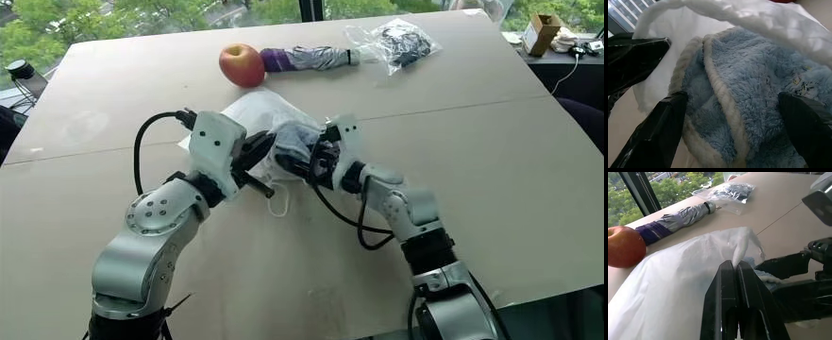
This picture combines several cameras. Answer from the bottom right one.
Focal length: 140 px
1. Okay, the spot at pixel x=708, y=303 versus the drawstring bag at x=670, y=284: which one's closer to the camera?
The spot at pixel x=708, y=303 is closer to the camera.
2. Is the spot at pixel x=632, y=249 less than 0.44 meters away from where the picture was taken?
Yes
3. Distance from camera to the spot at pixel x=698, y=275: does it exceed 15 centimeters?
No
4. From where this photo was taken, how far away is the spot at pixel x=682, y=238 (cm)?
Somewhere near 33.8 centimeters.
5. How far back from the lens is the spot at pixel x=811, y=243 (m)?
0.135 meters, roughly.
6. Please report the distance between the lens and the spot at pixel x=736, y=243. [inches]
Estimated at 4.3 inches.
